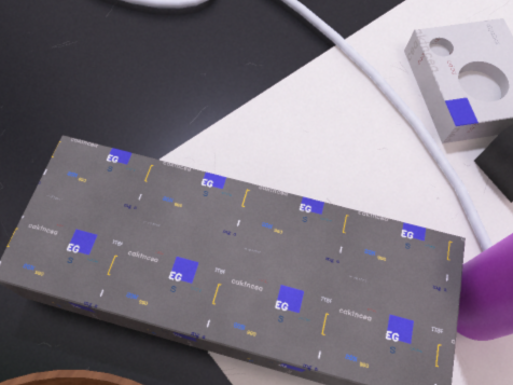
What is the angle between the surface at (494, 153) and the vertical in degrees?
0
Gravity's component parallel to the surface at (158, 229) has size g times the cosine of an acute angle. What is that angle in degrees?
90
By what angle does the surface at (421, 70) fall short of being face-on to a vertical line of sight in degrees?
90
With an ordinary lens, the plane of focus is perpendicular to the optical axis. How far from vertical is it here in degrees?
63
